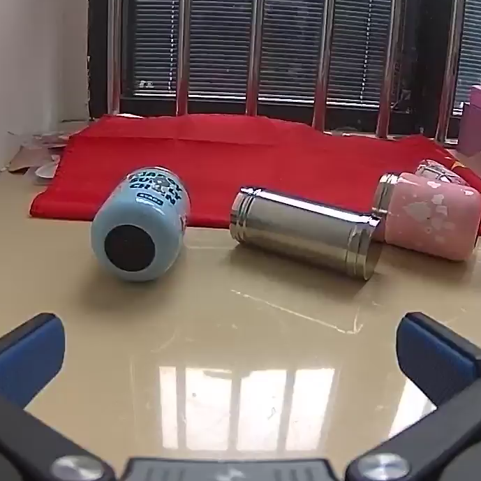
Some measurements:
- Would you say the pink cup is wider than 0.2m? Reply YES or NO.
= NO
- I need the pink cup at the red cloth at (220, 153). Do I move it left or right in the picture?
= left
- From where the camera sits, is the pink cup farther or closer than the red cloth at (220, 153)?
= closer
